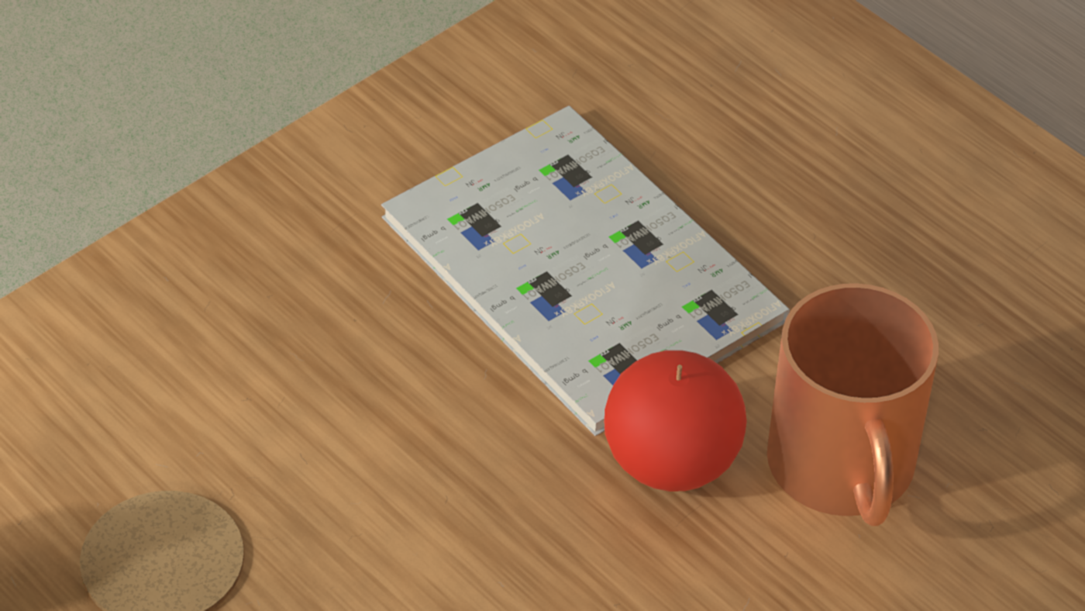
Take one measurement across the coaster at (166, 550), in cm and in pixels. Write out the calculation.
Physical size ≈ 8.7 cm
Opposite edges: (81, 550), (242, 550)
Apparent size = 242 − 81 = 161 px
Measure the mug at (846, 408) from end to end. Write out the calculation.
Physical size ≈ 12.9 cm
Opposite edges: (826, 513), (871, 285)
Apparent size = √((871 − 826)² + (513 − 285)²) = 232 px
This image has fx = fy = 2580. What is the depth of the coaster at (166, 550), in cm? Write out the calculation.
Depth = focal length × physical size / apparent size = 2580 × 8.7 / 161 = 139.4 cm
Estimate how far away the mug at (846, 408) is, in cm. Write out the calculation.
Depth = focal length × physical size / apparent size = 2580 × 12.9 / 232 = 143.5 cm
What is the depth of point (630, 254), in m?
1.54
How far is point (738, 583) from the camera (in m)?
1.40
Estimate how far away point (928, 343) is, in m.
1.39
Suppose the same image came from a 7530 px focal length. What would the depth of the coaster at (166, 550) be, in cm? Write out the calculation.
Depth = focal length × physical size / apparent size = 7530 × 8.7 / 161 = 406.9 cm
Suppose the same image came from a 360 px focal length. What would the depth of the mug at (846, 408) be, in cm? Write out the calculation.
Depth = focal length × physical size / apparent size = 360 × 12.9 / 232 = 20.0 cm
